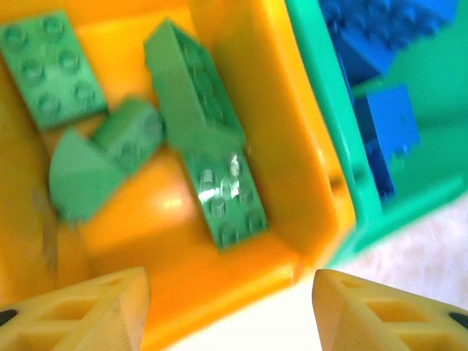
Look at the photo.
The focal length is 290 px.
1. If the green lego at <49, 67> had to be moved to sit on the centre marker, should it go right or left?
right
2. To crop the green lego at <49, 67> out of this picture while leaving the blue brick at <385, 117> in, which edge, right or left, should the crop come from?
left
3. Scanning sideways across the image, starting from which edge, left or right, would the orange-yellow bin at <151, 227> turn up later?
right
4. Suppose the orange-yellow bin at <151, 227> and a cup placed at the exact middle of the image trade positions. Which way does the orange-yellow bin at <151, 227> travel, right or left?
right
